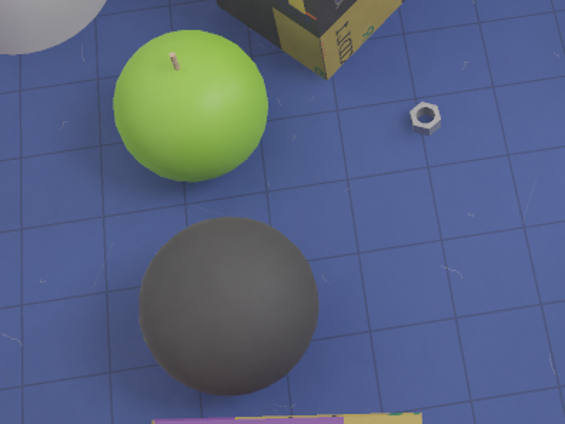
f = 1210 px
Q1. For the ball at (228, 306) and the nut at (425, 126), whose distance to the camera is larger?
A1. the nut

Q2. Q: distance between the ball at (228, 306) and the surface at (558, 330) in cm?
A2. around 14.5 cm

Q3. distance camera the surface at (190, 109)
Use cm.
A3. around 50.4 cm

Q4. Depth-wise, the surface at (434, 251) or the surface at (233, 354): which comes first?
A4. the surface at (233, 354)

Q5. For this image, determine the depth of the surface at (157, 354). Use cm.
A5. around 47.1 cm

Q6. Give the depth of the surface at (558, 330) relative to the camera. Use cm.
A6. around 50.1 cm

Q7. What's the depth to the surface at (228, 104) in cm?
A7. around 50.8 cm

